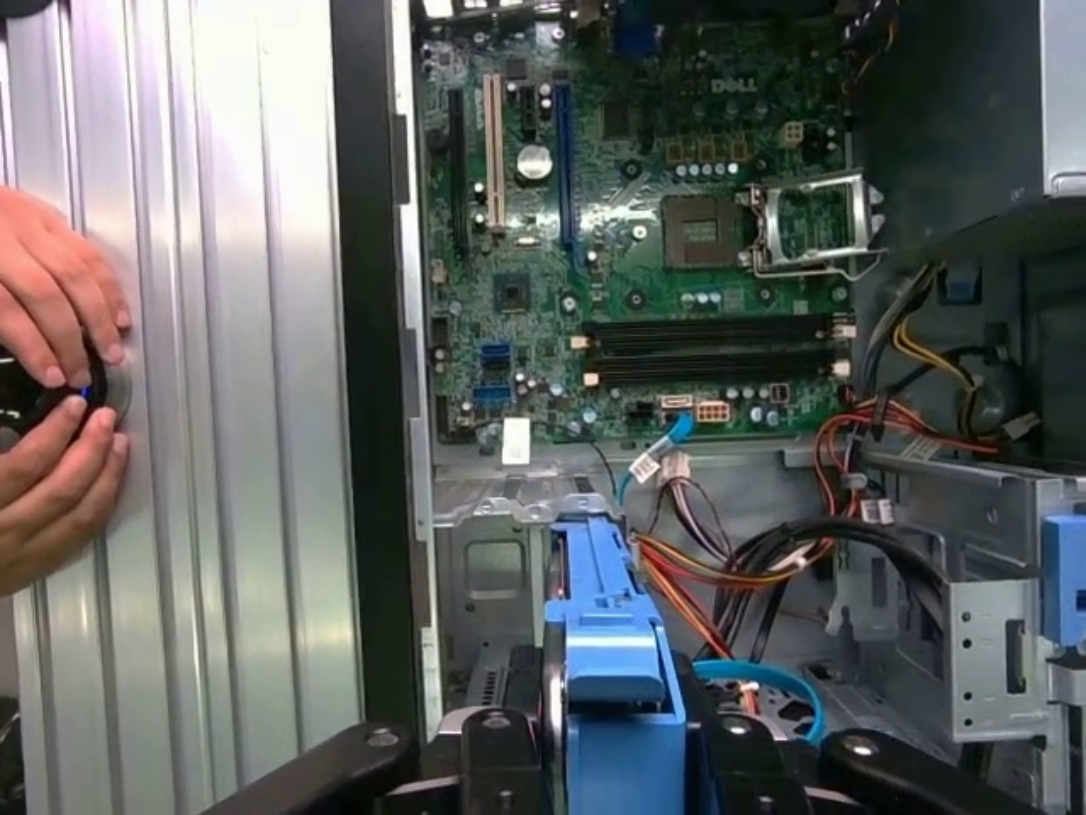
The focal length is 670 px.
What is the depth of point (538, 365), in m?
0.39
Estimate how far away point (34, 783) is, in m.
0.41
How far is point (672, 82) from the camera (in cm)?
38.5
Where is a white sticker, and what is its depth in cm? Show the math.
Location: (515, 428)
Endpoints: (516, 418), (516, 464)
Apparent size = 464 - 418 = 46 px
Physical size ≈ 2.4 cm
Distance = focal length · physical size / apparent size = 670 · 2.4 / 46 = 35.0 cm
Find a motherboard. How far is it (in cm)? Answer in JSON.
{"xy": [598, 304], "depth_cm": 38.9}
